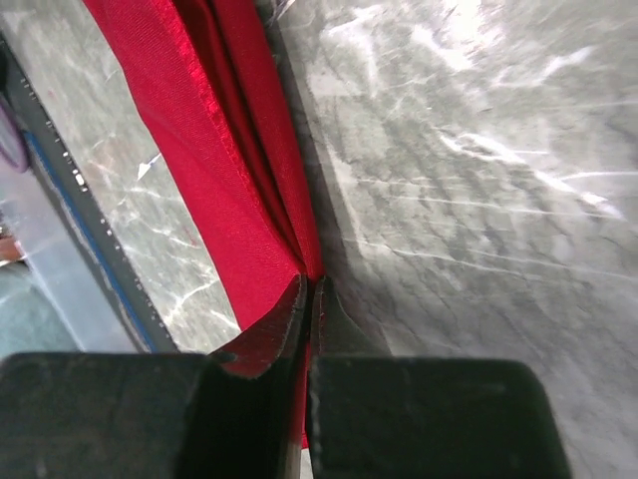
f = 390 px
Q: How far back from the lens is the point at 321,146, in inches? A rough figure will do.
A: Close to 5 in.
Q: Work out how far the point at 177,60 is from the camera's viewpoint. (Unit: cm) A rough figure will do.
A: The point at 177,60 sits about 14 cm away.
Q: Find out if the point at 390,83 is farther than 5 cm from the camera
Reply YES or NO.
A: YES
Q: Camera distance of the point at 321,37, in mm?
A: Depth: 117 mm.
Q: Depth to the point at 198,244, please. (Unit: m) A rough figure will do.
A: That's 0.23 m.
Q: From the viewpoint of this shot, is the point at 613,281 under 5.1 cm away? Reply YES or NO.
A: NO
